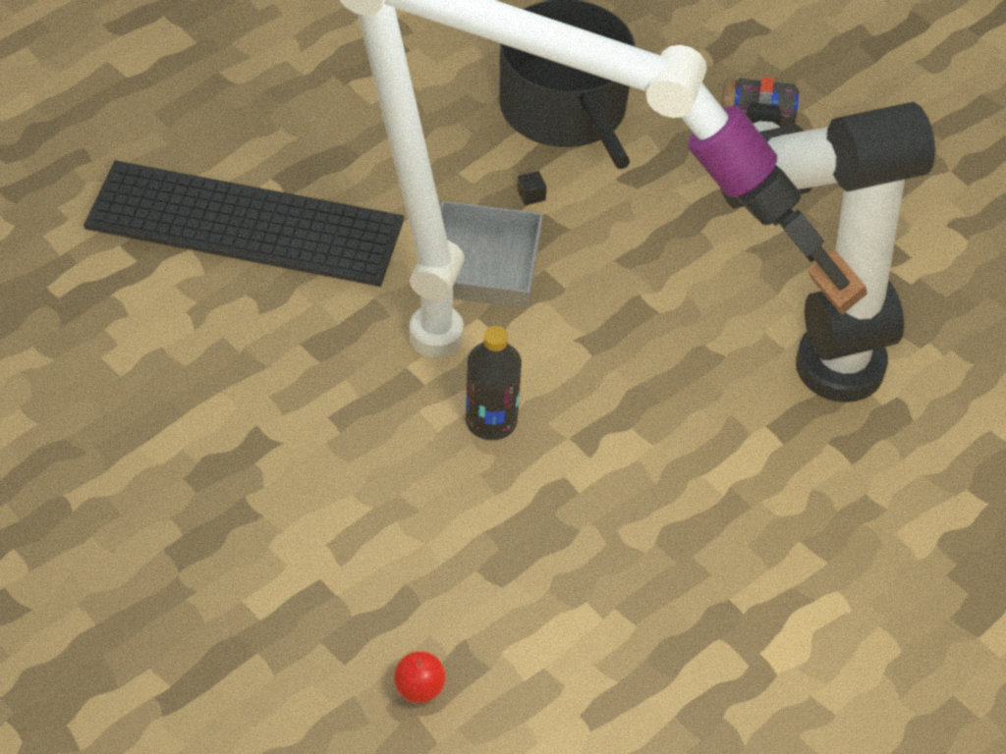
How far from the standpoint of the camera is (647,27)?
3.029 metres

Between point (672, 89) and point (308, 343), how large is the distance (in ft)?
2.326

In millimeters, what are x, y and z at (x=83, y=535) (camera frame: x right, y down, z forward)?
(-527, 200, 2423)

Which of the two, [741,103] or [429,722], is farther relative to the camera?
[741,103]

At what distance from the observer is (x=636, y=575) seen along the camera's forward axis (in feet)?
7.926

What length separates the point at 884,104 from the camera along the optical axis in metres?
2.944

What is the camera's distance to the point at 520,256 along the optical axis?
2.727 m

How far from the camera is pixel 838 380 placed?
2572mm

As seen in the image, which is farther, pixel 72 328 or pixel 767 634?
pixel 72 328

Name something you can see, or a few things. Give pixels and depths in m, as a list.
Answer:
- keyboard [246, 223]: 2.728 m
- block [831, 290]: 2.262 m

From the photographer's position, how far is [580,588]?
7.879 feet

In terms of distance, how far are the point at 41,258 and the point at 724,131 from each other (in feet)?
3.420

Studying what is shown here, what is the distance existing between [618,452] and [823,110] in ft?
2.386

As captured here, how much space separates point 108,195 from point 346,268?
0.367m

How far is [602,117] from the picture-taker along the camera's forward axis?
272.6 centimetres

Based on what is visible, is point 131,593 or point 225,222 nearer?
point 131,593

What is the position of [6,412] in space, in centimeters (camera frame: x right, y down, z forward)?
(-65.3, 4.7, 253.4)

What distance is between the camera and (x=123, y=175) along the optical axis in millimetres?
2776
